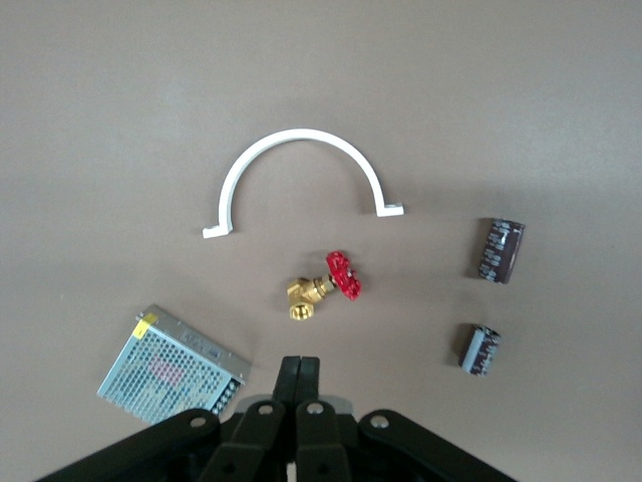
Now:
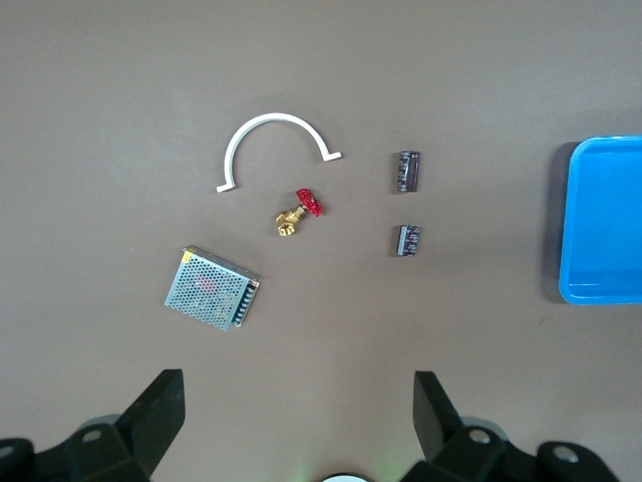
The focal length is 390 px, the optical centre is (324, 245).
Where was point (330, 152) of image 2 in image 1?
[387, 201]
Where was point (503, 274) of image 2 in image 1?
[606, 414]
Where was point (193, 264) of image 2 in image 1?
[149, 342]
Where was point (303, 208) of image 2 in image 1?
[332, 283]
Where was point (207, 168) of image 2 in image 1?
[193, 195]
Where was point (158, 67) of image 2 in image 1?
[139, 27]
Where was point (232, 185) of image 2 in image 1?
[227, 228]
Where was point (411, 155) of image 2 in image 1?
[513, 228]
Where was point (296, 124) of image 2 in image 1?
[342, 150]
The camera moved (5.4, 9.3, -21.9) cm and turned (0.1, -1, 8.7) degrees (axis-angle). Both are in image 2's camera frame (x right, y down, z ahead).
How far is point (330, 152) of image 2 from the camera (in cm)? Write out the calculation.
Same point in image 1: (387, 201)
Lens distortion: small
Without the rotation = (387, 201) rotated by (-0.1, 1, -8.7) degrees = (387, 192)
Parallax in x = 387 − 330 = 57 px
Pixels from centre = 387 − 324 = 63 px
Depth = (focal length × move right − pixels from centre × move ahead) ÷ parallax = (390 × 5.4 − 63 × (-21.9)) ÷ 57 = (2106 − (-1379.7)) ÷ 57 = 3485.7 ÷ 57 = 61.2 cm
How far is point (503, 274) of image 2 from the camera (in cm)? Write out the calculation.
Same point in image 1: (606, 414)
Lens distortion: small
Without the rotation = (606, 414) rotated by (-0.1, 1, -8.7) degrees = (640, 371)
Parallax in x = 640 − 503 = 137 px
Pixels from centre = 640 − 324 = 316 px
Depth = (focal length × move right − pixels from centre × move ahead) ÷ parallax = (390 × 5.4 − 316 × (-21.9)) ÷ 137 = (2106 − (-6920.4)) ÷ 137 = 9026.4 ÷ 137 = 65.9 cm
